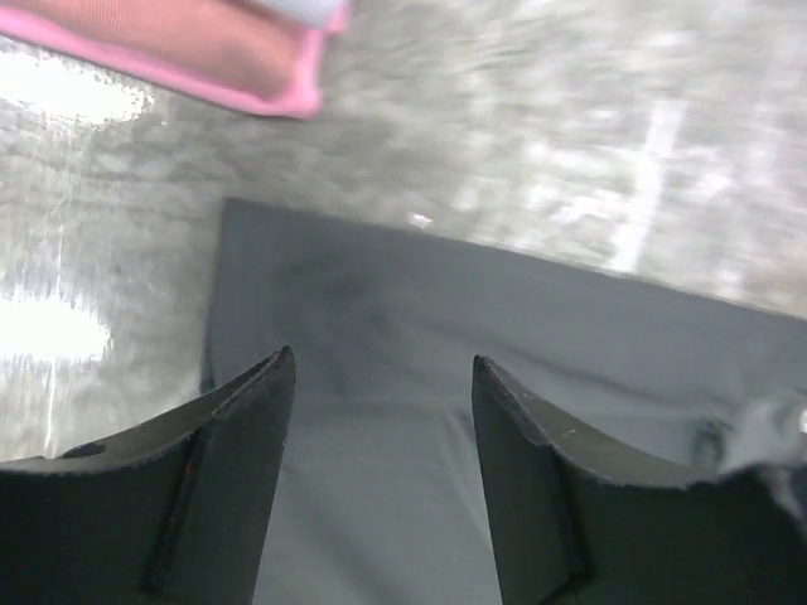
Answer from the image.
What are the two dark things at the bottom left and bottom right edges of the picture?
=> The gripper's fingers
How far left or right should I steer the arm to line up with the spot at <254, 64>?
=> 3.9 cm to the left
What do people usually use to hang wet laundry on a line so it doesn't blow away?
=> Clothes pegs
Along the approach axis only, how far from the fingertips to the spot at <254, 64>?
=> ~6.6 cm
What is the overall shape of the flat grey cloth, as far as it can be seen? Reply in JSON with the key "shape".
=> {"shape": "rectangular"}
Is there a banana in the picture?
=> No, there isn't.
